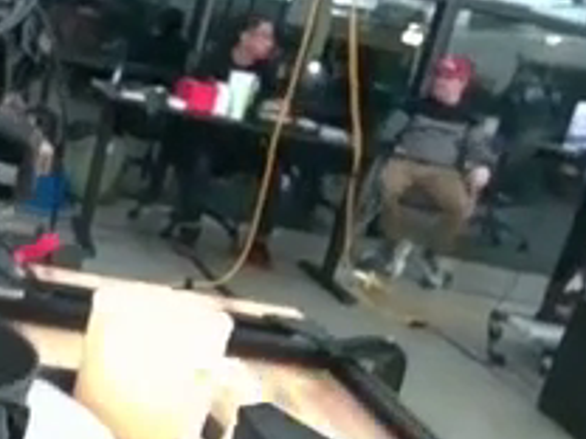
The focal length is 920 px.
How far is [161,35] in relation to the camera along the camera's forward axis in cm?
422.1

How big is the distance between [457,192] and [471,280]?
0.57 m

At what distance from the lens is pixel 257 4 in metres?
4.36

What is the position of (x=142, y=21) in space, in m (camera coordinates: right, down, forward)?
(-0.684, -0.892, 4.185)

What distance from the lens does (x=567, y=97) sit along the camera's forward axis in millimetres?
4802

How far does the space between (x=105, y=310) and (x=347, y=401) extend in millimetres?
290

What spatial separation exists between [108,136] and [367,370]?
327.8 centimetres

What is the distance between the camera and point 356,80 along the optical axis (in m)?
4.31

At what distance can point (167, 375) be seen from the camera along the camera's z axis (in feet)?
1.68

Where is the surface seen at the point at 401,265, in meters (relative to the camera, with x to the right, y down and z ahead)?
(0.473, 0.225, 4.552)

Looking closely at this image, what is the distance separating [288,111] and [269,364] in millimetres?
3405

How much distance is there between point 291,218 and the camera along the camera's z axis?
439.5 centimetres

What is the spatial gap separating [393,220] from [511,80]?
0.87 m

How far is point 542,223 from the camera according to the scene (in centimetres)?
470.9

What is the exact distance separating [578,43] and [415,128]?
2.992 ft

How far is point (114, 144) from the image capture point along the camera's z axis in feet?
13.05

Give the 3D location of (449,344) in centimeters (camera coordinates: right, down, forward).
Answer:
(64.6, 55.1, 424.9)

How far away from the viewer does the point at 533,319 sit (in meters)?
4.38
